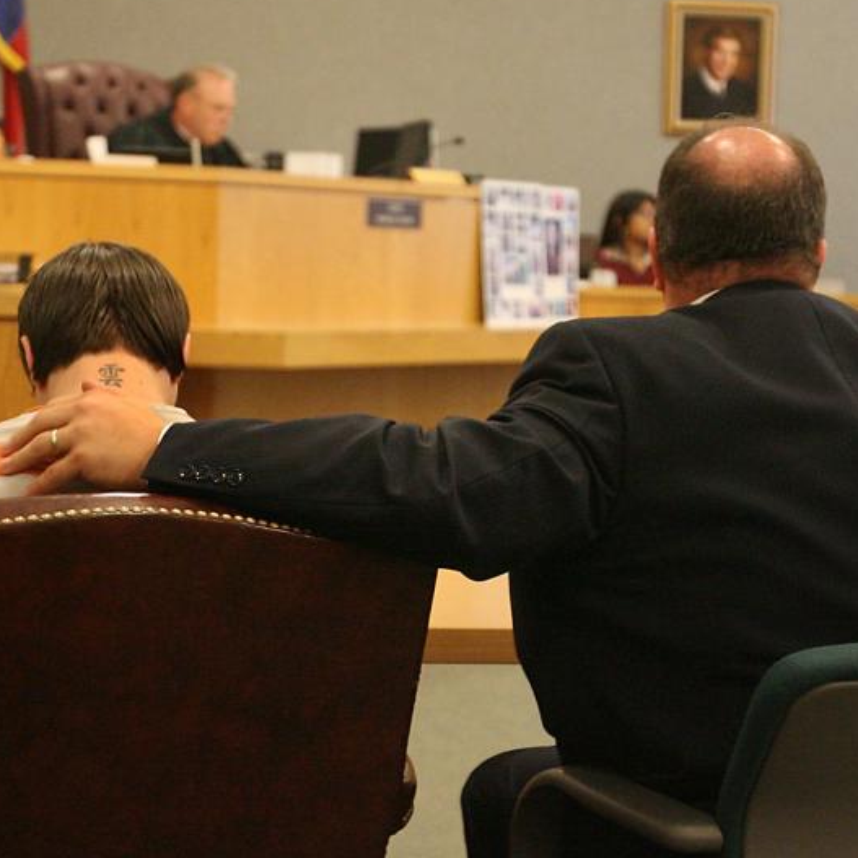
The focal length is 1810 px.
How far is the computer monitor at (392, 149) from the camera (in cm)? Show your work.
Edge pixels: (354, 150), (432, 150)
Actual size ≈ 25.8 cm
Apparent size = 432 - 354 = 78 px
Distance = focal length · actual size / apparent size = 1810 · 25.8 / 78 = 598.7 cm
